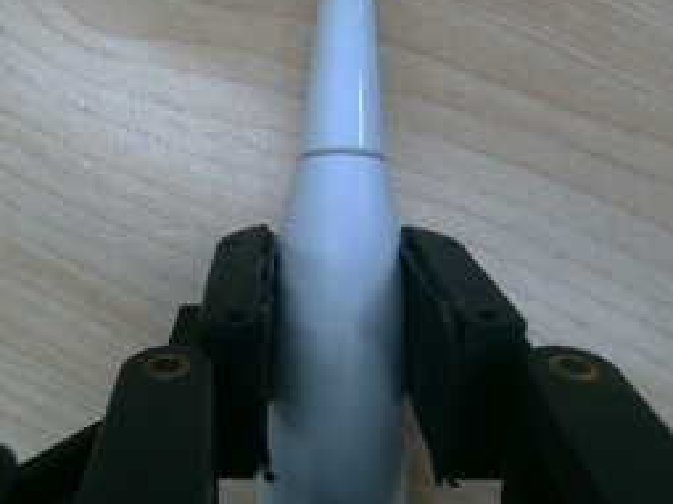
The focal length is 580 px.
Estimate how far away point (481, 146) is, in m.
0.115
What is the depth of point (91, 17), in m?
0.122
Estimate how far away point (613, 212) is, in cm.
11.2
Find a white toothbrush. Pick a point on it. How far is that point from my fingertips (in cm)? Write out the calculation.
Where the fingertips would meet: at (329, 270), depth ≈ 11.2 cm
White toothbrush: at (341, 186), depth ≈ 8.7 cm
Forward = object depth - fingertip depth = 8.7 - 11.2 = -2.5 cm
Right of the fingertips ≈ 0.0 cm
Down from the fingertips ≈ -1.4 cm
Straight-line distance = √(forward² + right² + down²) = √((-2.5)² + 0.0² + (-1.4)²) = 2.9 cm
